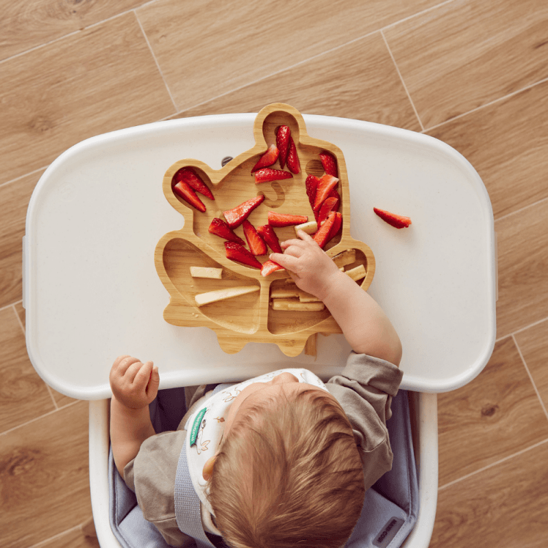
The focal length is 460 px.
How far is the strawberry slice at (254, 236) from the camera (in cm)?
68.4
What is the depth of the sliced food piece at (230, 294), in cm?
68.6
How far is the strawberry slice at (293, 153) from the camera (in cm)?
68.7
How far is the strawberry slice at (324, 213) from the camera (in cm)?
68.2
